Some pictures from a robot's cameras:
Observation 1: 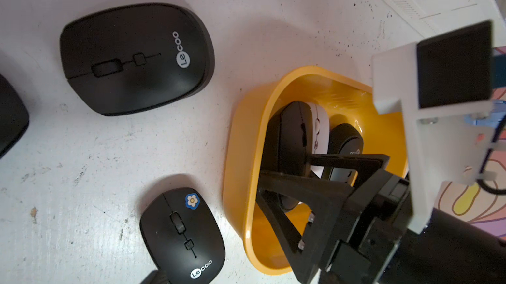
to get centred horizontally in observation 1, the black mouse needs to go right.
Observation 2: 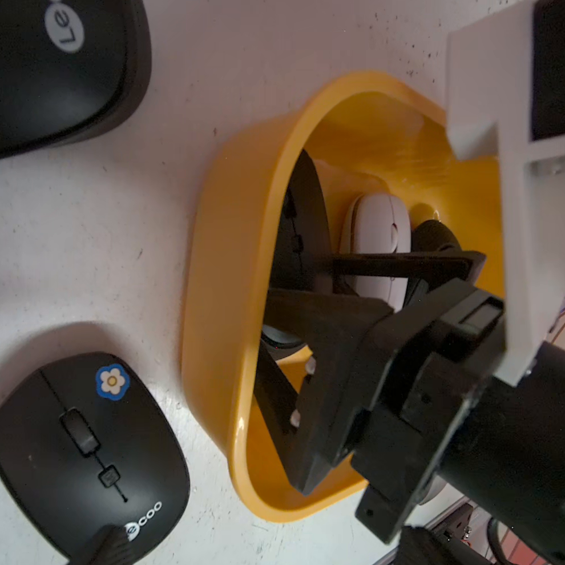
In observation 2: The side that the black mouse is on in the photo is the left.
